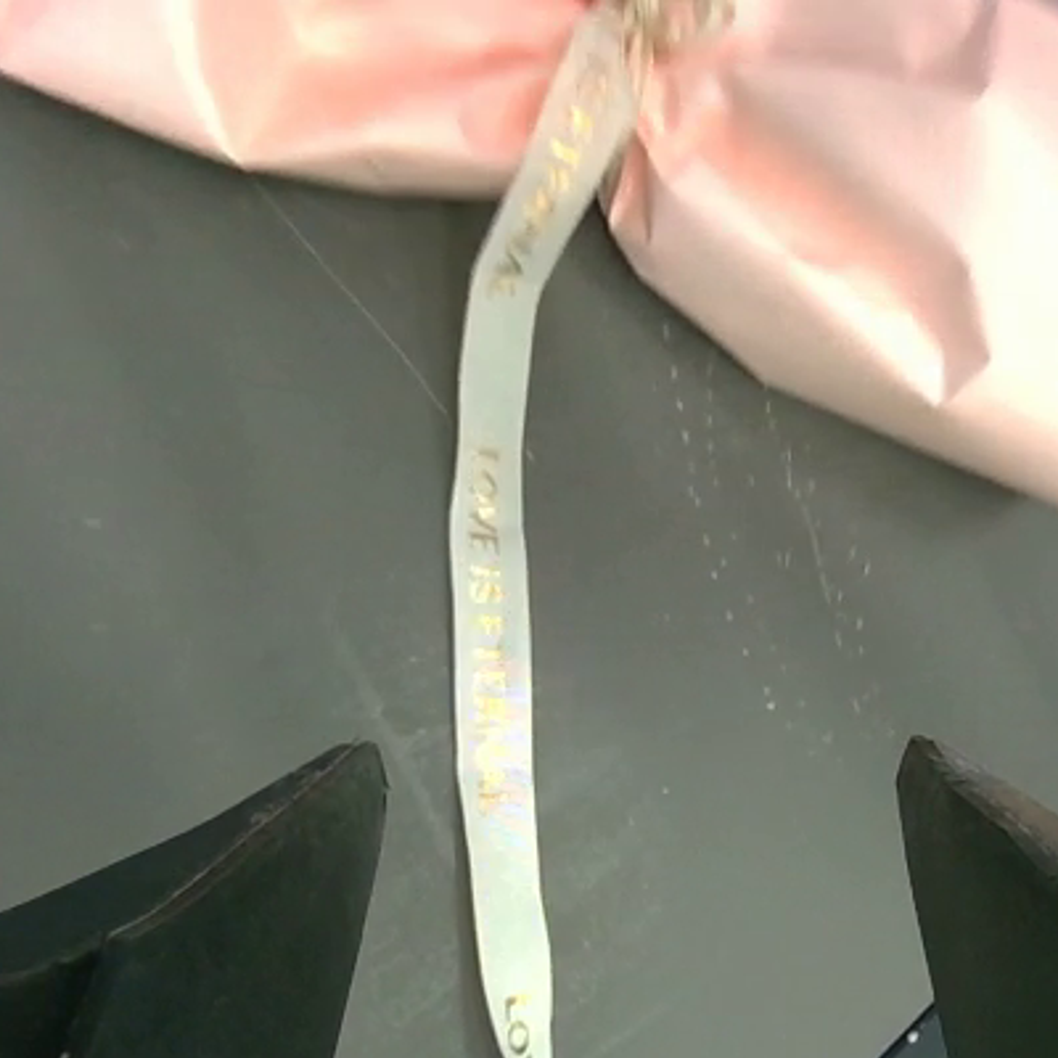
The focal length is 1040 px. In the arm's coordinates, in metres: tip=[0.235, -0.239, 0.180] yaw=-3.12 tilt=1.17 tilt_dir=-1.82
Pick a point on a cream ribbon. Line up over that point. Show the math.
Cream ribbon: at (591, 117)
Spot straight below the gripper: (332, 816)
Gap right in the image ~ 0.052 m
Gap up in the image ~ 0.211 m
Image right, in the arm's axes = (cos(yaw), sin(yaw)) = (cos(-3.12), sin(-3.12)) = (-1.000, -0.022)
Image up, in the arm's axes = (-sin(yaw), cos(yaw)) = (0.022, -1.000)
Move = gap right * image right + gap up * image up = 0.052 * (-1.000, -0.022) + 0.211 * (0.022, -1.000) = (-0.047, -0.212) m
Target = tip + move = (0.235, -0.239) + (-0.047, -0.212) = (0.188, -0.451) m
Distance to move = sqrt((-0.047)**2 + (-0.212)**2) = 0.217 m
Already lined up (within 0.02 m)? 0.217 >= 0.02, so no
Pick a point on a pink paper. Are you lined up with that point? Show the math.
Pink paper: at (871, 186)
Spot straight below the gripper: (332, 816)
Gap right in the image ~ 0.135 m
Gap up in the image ~ 0.197 m
Image right, in the arm's axes = (cos(yaw), sin(yaw)) = (cos(-3.12), sin(-3.12)) = (-1.000, -0.022)
Image up, in the arm's axes = (-sin(yaw), cos(yaw)) = (0.022, -1.000)
Move = gap right * image right + gap up * image up = 0.135 * (-1.000, -0.022) + 0.197 * (0.022, -1.000) = (-0.131, -0.200) m
Target = tip + move = (0.235, -0.239) + (-0.131, -0.200) = (0.104, -0.439) m
Distance to move = sqrt((-0.131)**2 + (-0.200)**2) = 0.239 m
Lined up (within 0.02 m)? 0.239 >= 0.02, so no
